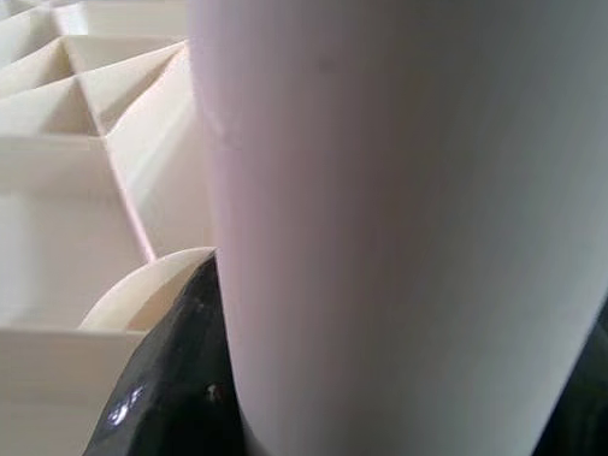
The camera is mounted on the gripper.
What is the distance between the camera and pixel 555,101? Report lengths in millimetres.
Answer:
Approx. 45 millimetres
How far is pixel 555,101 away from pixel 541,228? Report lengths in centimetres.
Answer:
Approx. 1.4 centimetres
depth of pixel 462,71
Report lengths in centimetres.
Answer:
Approx. 4.4 centimetres
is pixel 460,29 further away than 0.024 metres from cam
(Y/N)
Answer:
Y
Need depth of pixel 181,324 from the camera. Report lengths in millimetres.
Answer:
Approx. 64 millimetres
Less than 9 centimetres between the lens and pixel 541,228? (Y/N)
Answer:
Y
